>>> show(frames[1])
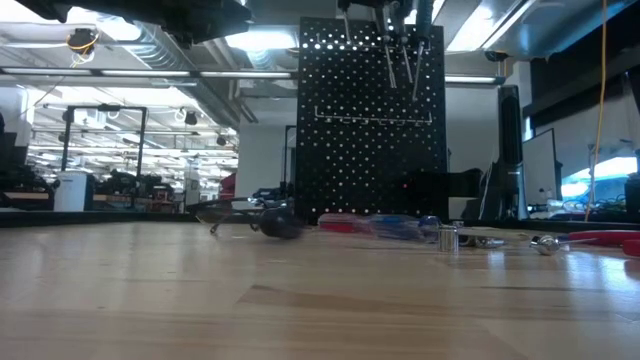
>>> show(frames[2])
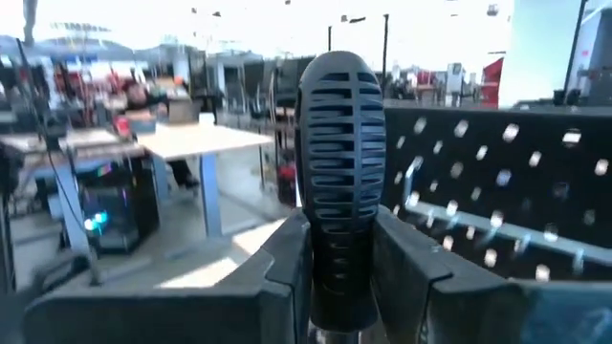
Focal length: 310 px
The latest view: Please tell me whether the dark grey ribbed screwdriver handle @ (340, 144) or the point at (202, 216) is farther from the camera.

The point at (202, 216).

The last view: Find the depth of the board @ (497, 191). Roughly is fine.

~174 mm.

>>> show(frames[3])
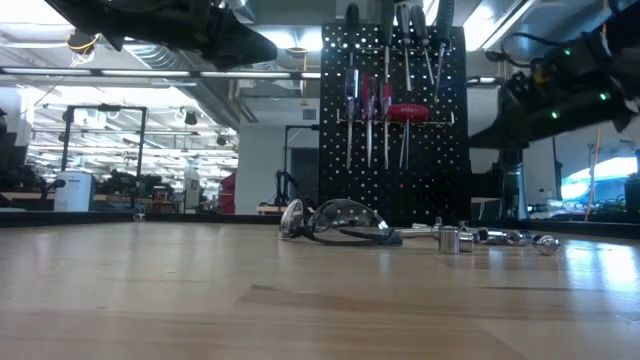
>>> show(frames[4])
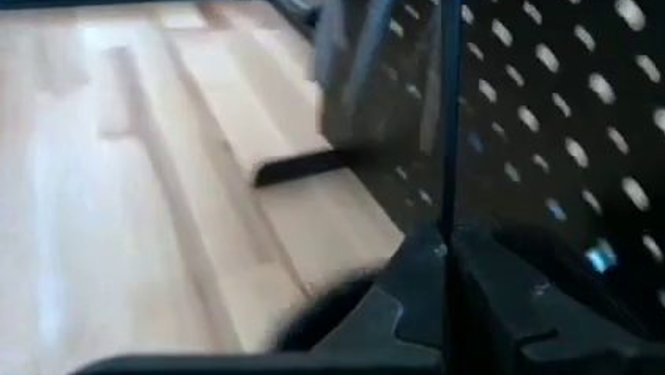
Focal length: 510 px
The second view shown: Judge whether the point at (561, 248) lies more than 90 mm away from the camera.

Yes.

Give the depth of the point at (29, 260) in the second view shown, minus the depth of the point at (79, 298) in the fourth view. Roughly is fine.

1744 mm.

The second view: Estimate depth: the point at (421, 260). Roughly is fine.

~66 mm.

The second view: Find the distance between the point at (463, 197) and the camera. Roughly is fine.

~188 mm.

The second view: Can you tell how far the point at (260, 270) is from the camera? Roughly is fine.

~63 mm.

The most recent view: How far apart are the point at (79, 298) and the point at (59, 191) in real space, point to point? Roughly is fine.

~102 mm.

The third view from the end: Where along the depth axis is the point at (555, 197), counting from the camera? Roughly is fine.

~155 mm.

